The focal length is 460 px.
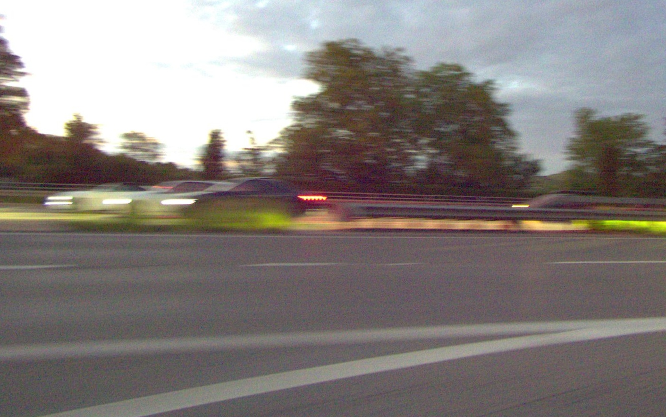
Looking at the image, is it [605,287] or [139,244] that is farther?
[139,244]

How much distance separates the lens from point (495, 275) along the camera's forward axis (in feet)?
23.8

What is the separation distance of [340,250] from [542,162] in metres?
39.0

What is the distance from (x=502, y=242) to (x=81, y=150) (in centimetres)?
3489

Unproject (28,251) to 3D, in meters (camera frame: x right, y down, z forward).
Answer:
(-5.22, 0.71, 8.16)

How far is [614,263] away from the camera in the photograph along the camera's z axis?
28.9ft

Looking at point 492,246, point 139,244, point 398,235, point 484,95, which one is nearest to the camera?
point 139,244

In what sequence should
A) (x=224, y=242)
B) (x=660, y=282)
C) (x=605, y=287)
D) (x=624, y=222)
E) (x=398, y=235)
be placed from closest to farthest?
1. (x=605, y=287)
2. (x=660, y=282)
3. (x=224, y=242)
4. (x=398, y=235)
5. (x=624, y=222)

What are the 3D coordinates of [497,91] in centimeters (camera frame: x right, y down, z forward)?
(1348, -925, 3742)

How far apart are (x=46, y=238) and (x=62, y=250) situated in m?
1.53

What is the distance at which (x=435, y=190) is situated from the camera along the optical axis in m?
37.0

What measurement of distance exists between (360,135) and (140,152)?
20353 millimetres

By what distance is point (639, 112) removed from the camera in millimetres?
48002

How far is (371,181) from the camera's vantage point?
4395 cm

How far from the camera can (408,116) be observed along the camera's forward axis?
41.5 m

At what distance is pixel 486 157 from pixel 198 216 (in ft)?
92.6

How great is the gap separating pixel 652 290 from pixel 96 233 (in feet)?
34.7

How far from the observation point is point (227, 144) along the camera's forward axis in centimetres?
3918

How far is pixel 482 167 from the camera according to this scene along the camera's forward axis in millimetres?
34967

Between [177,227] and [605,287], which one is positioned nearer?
[605,287]

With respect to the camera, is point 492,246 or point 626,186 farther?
point 626,186

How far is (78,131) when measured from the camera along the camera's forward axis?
125 ft

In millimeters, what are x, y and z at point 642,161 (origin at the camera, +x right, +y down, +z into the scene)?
(32006, -4666, 47157)
